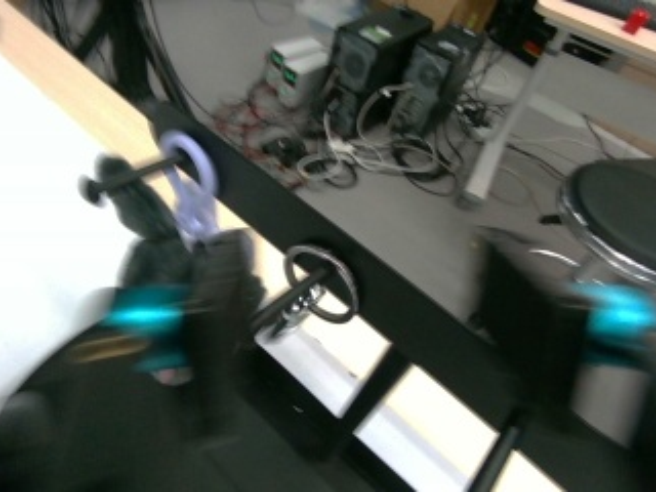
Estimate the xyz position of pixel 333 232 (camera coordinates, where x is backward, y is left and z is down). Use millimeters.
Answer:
(-133, -1, -4)

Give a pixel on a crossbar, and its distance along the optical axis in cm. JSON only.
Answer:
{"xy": [324, 240], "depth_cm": 13.6}

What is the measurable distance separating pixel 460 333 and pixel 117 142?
0.421 m

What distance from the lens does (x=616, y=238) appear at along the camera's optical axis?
80.7 centimetres

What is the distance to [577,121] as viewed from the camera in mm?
2118

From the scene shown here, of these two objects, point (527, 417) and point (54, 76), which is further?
point (54, 76)

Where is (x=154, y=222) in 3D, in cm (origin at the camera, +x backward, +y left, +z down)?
(-19.2, 7.5, -1.0)

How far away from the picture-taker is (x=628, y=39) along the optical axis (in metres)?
0.962

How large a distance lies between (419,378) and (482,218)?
4.161 ft

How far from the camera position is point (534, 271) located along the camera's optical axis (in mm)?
78

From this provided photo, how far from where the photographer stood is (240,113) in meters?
1.605

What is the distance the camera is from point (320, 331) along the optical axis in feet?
1.120

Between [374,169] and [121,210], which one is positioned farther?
[374,169]

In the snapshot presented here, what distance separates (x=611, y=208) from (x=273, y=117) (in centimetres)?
113.2

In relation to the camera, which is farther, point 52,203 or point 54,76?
point 54,76

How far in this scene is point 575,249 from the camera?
59.29 inches

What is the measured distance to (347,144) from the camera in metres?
1.574

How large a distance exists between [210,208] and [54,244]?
0.721 ft

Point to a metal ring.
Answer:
(324, 279)
